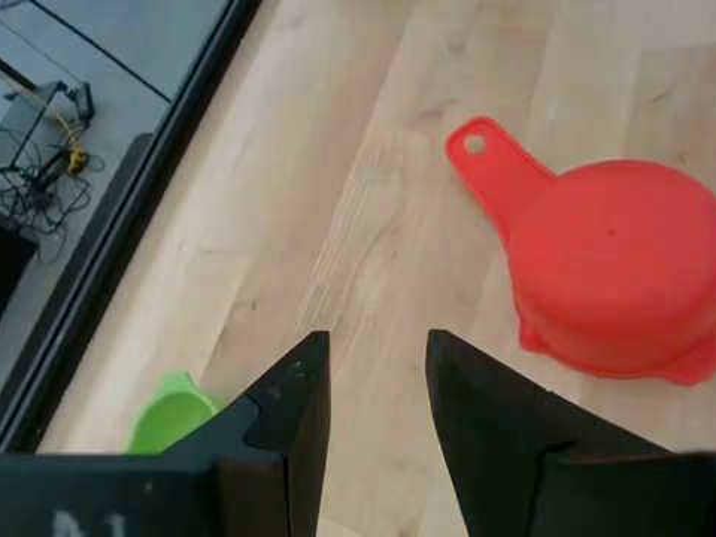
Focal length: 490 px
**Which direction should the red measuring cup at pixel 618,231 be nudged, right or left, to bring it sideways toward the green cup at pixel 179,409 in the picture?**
Left

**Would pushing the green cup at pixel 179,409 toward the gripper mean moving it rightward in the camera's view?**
Yes

